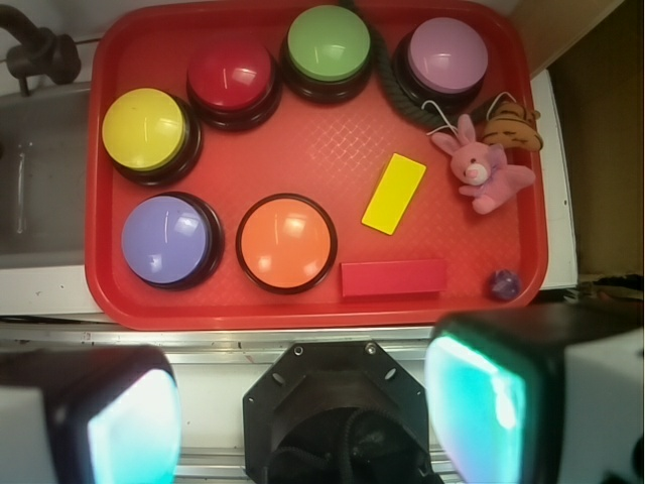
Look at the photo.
is the yellow wedge thinner than 2 inches across
Yes or no?
Answer:
Yes
Let me know the length of the yellow wedge. Reply in plain English.
Answer:
The object referred to as the yellow wedge is roughly 2.6 inches long.
please estimate depth for the red tray
Reply in plain English.
Answer:
The red tray has a depth from the camera of 11.4 inches.
How far from the camera would you say the yellow wedge is? Reply in plain English.
Answer:
The yellow wedge has a depth from the camera of 11.2 inches.
